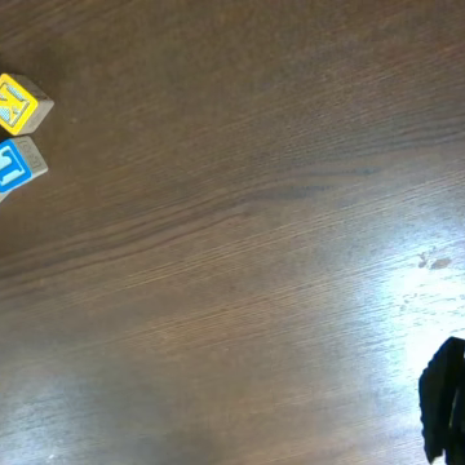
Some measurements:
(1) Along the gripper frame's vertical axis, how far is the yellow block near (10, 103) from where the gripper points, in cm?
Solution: Move 3.2cm up.
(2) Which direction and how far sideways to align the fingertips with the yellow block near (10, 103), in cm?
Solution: About 12.0cm to the left.
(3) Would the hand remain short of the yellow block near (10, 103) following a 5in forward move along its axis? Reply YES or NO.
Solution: YES
